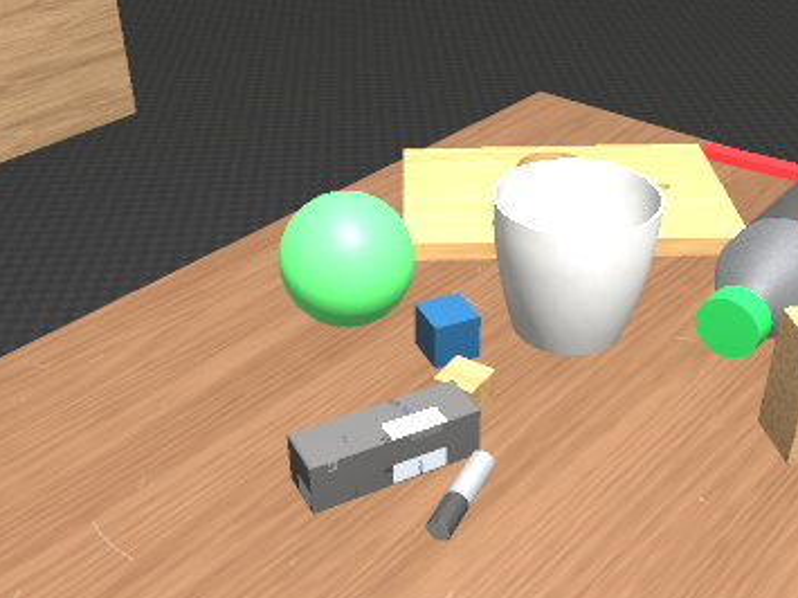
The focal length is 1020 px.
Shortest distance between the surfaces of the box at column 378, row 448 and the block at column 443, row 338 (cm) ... 4.0 cm
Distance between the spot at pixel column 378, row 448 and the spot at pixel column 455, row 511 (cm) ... 3.9 cm
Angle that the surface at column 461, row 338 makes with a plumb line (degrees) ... 0 deg
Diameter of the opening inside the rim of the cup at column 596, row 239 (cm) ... 7.5 cm
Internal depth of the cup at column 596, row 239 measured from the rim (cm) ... 6.7 cm
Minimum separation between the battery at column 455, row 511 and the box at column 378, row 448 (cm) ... 0.4 cm
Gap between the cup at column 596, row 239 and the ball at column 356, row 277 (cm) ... 3.9 cm
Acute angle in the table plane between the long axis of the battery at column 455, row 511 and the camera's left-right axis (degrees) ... 63 deg
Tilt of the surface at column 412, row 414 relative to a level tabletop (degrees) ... 0 deg
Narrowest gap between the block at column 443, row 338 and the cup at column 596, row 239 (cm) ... 1.9 cm
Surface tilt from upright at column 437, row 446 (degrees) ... 0 deg
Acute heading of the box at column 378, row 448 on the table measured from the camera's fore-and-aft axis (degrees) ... 64 deg
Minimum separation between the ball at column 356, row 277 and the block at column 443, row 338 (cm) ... 0.9 cm
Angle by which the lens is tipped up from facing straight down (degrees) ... 57 deg
